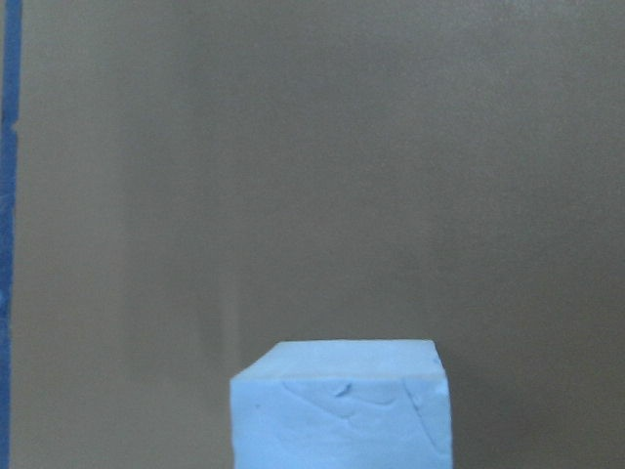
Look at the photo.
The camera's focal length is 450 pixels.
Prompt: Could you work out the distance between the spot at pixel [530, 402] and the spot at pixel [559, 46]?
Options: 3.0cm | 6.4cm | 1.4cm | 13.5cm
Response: 13.5cm

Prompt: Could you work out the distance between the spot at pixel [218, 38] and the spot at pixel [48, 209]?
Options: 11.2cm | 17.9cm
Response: 11.2cm

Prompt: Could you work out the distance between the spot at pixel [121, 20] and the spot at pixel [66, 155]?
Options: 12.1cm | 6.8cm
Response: 6.8cm

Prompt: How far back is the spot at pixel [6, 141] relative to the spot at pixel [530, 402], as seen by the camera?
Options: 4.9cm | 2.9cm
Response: 4.9cm

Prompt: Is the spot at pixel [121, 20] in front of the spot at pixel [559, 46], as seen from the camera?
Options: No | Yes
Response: No

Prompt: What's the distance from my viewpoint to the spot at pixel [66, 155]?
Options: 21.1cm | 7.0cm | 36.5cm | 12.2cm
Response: 21.1cm

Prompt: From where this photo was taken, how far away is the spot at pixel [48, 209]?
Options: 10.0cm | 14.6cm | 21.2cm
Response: 21.2cm

